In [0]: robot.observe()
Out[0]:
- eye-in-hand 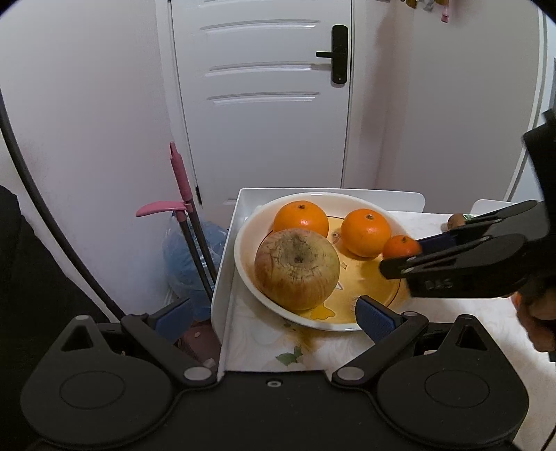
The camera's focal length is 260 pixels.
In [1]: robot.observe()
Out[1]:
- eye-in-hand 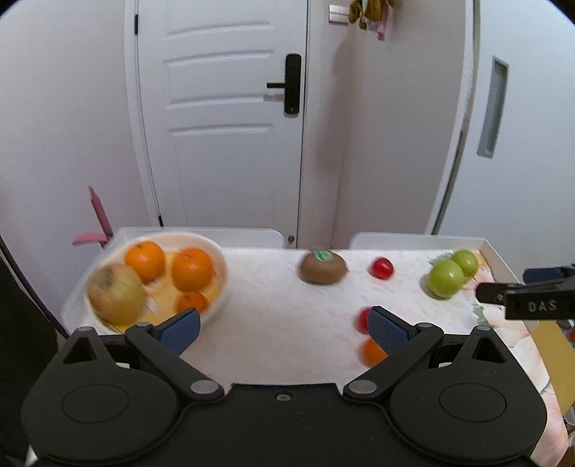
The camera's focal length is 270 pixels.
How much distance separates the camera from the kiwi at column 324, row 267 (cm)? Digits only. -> 34
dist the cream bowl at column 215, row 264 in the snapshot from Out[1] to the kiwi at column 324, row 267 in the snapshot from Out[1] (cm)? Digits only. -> 14
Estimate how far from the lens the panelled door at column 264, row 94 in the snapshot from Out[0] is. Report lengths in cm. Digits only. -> 97
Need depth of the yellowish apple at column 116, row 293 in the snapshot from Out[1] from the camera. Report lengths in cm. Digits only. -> 24
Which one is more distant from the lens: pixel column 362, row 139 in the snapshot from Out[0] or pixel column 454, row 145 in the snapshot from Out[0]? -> pixel column 362, row 139 in the snapshot from Out[0]
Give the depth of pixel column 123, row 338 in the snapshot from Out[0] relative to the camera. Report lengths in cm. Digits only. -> 8
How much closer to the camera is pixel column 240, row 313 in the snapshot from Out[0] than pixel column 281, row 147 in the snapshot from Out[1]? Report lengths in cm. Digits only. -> 90
